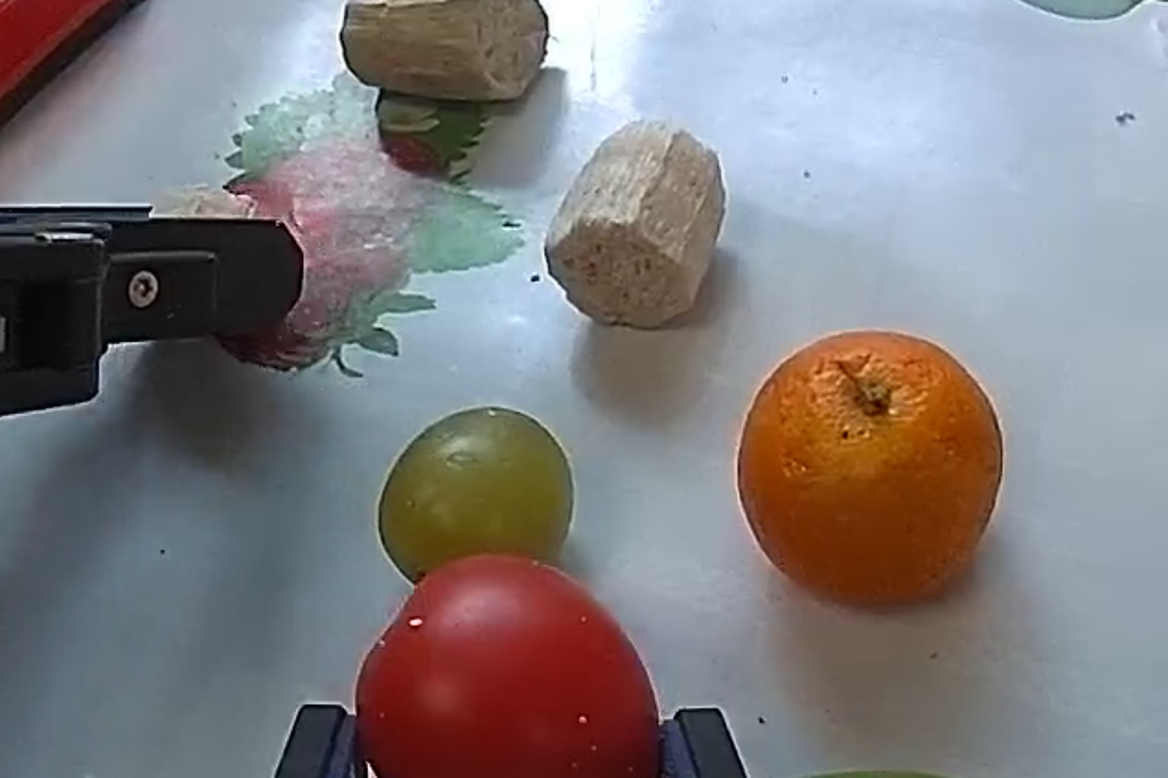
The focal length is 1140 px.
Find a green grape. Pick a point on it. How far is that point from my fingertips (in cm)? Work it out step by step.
Where the fingertips would meet: pixel (511, 759), depth: about 12.9 cm
Green grape: pixel (477, 480), depth: about 14.8 cm
Ahead = object depth - fingertip depth = 14.8 - 12.9 = 1.9 cm
Right of the fingertips: about -0.4 cm
Down from the fingertips: about -3.2 cm
Straight-line distance = sqrt(ahead^2 + right^2 + down^2) = sqrt(1.9^2 + (-0.4)^2 + (-3.2)^2) = 3.7 cm
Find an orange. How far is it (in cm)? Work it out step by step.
Pixel: (865, 447)
Edges: (870, 331), (870, 604)
Size in the image = 604 - 331 = 273 px
Actual size: about 3.4 cm
Depth = focal length * actual size / size in the image = 1140 * 3.4 / 273 = 14.2 cm
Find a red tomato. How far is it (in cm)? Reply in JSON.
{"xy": [508, 705], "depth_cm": 10.8}
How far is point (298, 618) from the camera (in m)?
0.17
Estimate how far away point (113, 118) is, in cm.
26.1
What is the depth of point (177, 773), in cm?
15.6
